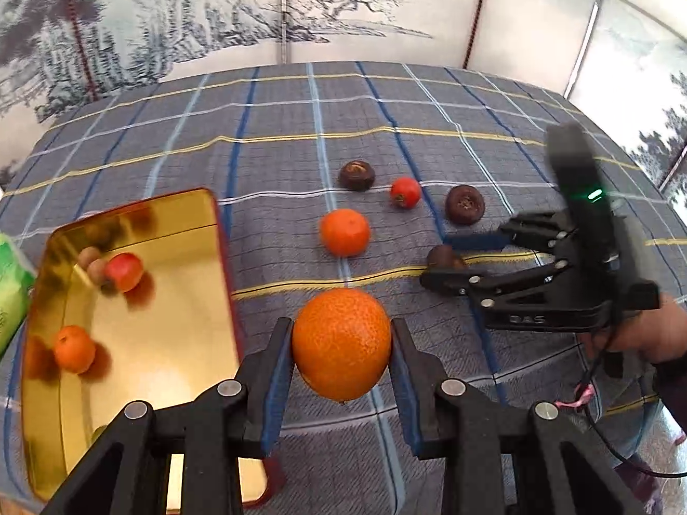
The camera sees the red fruit located at <126, 269> at a depth of 8.6 in.
From where the picture was taken, the orange located at <342, 329> is about 3.9 in away.
The breadth of the orange located at <342, 329> is about 1.3 in.
Straight-line distance, the orange located at <342, 329> to the red fruit located at <126, 269>: 8.4 in.
